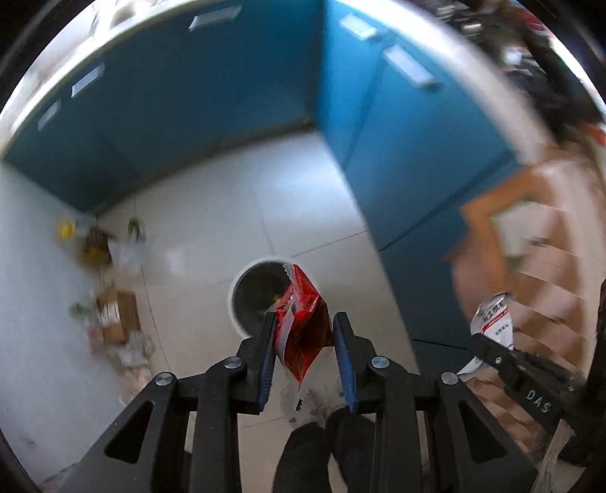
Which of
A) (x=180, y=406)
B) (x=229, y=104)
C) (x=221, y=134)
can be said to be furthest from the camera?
(x=221, y=134)

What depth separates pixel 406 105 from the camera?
0.342m

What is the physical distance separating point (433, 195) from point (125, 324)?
1011mm

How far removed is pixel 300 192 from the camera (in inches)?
34.37

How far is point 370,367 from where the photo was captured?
74 millimetres

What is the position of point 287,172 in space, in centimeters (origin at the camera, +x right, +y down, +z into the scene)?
(-6.2, -33.5, 89.0)

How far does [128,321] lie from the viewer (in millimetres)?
662

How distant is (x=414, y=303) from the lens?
24.09 inches

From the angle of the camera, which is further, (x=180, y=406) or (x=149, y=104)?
(x=149, y=104)

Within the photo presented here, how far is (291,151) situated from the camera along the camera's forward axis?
91.3cm

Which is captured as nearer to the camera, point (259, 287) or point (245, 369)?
point (245, 369)

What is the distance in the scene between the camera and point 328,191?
87.7 cm

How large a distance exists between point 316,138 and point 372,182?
0.453 metres

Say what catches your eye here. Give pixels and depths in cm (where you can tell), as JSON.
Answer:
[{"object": "bottle", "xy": [95, 243]}, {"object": "cardboard box", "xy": [114, 315], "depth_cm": 61.4}, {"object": "counter", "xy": [436, 171], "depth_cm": 35.1}, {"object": "sachet", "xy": [492, 315], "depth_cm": 14.1}, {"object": "round white-rimmed trash bin", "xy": [246, 283], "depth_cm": 60.3}, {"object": "red foil wrapper", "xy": [301, 322], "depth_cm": 10.7}]

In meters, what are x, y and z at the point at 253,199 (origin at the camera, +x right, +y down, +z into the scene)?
(-0.190, -0.217, 0.861)

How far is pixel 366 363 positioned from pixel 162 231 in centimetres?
97.0

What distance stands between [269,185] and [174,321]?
25.57 inches

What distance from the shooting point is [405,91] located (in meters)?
0.320
